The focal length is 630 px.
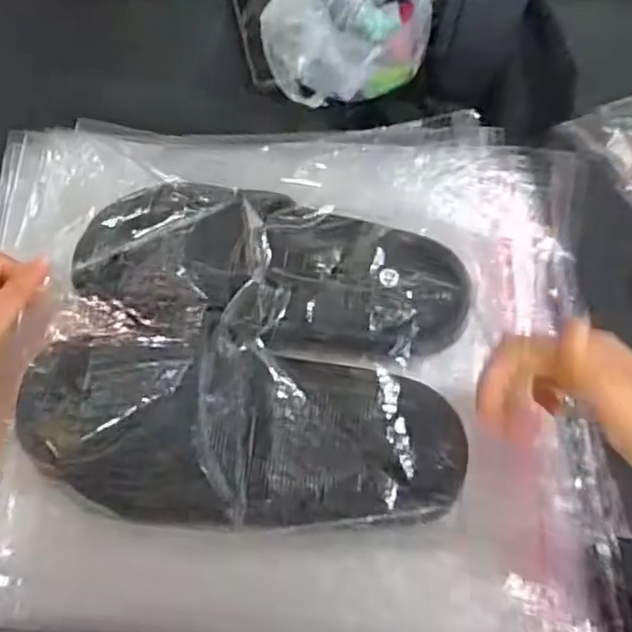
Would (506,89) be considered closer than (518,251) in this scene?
No

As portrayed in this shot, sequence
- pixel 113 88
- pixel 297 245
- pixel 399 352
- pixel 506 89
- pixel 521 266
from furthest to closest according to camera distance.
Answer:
pixel 113 88, pixel 506 89, pixel 521 266, pixel 297 245, pixel 399 352

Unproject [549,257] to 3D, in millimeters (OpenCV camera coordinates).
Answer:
(160, -43, 450)

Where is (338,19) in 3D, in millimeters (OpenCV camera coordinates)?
(21, -270, 537)

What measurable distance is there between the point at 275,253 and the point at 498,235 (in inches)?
6.68

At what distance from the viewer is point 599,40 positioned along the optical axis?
2.122 feet

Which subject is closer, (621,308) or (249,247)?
(249,247)

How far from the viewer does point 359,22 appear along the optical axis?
1.784 ft

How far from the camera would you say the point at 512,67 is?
0.534m

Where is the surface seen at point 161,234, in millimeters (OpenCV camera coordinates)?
(-99, -52, 387)

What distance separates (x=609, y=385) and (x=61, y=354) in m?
0.293

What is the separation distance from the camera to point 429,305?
0.368 m

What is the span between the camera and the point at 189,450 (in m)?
0.346

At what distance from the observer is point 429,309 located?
0.368 metres

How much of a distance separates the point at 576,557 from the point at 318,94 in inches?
14.66

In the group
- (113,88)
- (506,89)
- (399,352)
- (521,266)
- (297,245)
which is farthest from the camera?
(113,88)

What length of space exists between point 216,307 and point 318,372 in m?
0.070

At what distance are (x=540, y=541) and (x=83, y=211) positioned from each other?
35.7 centimetres

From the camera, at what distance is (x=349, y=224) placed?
1.339 ft

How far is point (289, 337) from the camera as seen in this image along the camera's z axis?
1.213 ft

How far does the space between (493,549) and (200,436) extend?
180 millimetres

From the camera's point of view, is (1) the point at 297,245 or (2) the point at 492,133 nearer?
(1) the point at 297,245

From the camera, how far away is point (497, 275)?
45.2 centimetres
